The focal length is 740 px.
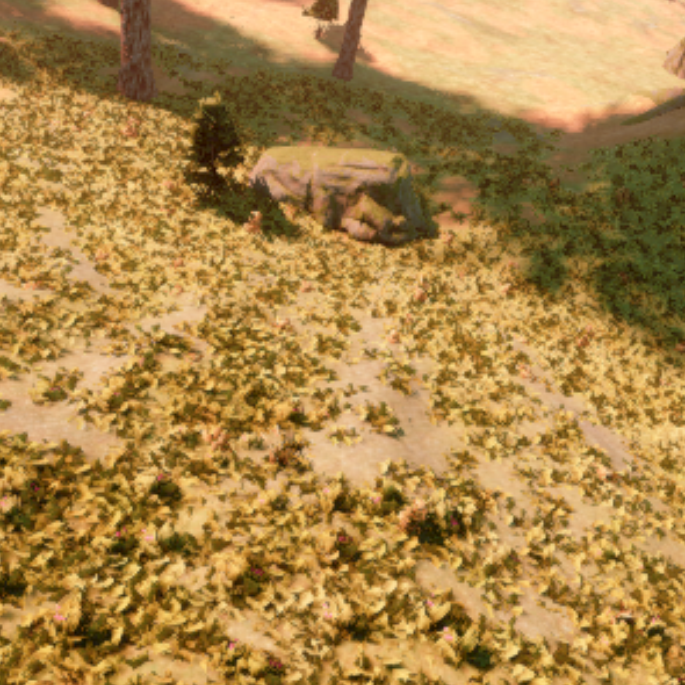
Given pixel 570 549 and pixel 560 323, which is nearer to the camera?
pixel 570 549

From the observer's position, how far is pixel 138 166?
86.5ft

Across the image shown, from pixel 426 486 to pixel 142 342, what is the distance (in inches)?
257

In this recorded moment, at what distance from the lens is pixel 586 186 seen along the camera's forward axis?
30.3 m

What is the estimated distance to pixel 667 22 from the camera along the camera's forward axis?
6269cm

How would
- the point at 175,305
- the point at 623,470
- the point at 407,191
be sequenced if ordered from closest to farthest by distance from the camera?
the point at 623,470, the point at 175,305, the point at 407,191

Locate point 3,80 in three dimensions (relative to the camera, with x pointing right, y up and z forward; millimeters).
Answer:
(-13237, 10246, 30913)

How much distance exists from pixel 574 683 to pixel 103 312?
12558 mm

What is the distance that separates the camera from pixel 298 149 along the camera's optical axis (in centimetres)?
2686

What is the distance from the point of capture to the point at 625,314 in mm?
23805

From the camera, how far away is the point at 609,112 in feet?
125

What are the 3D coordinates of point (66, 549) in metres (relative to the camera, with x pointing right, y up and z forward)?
(-3.77, -2.88, 10.40)

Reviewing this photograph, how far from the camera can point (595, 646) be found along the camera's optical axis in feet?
35.5

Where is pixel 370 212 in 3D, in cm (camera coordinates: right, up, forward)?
(104, 437, 2565)

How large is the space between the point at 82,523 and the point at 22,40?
1188 inches

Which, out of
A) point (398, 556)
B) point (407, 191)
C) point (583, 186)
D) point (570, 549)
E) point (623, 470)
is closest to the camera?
point (398, 556)

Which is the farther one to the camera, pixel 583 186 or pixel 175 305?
pixel 583 186

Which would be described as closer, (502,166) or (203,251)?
(203,251)

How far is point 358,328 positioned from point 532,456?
6142mm

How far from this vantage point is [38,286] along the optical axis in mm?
17272

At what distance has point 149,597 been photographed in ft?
32.5

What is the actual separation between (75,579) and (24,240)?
12.3 metres

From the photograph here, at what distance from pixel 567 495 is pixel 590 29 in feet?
174
